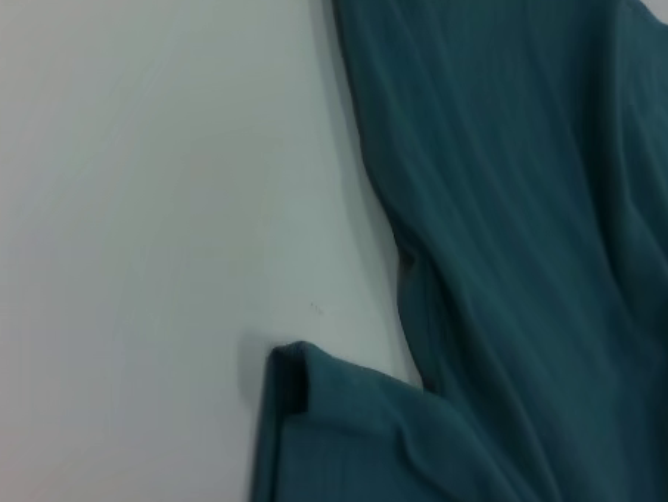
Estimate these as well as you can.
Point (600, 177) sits 43.7 centimeters from the camera.
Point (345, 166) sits 29.7 centimeters from the camera.
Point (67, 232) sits 19.8 centimeters from the camera.
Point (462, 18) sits 42.3 centimeters from the camera.
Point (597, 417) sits 33.7 centimeters from the camera.
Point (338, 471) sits 23.1 centimeters from the camera.
